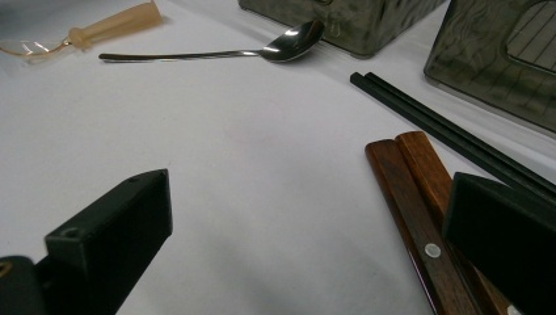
the metal spoon located at <262, 50> depth value ... 8.5 in.
greater camera distance (the beige-handled plastic spoon located at <110, 25>, the point at <231, 222>) ... The beige-handled plastic spoon located at <110, 25>.
further back: the point at <180, 288> or the point at <102, 141> ... The point at <102, 141>.
the point at <495, 201> depth ... 2.8 in.
